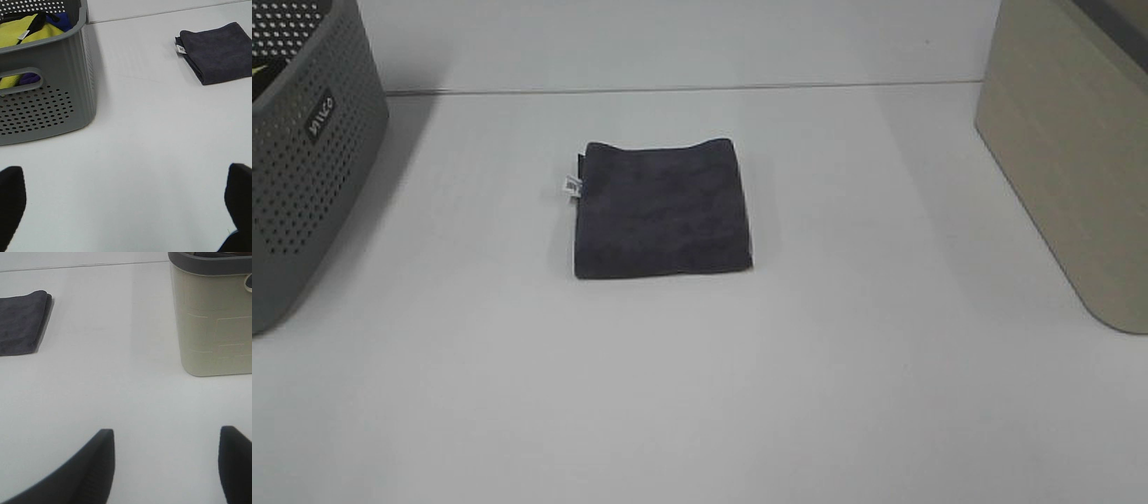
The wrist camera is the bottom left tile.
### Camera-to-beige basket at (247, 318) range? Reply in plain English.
I'd estimate 405mm.

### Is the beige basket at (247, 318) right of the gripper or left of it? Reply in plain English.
Easy: right.

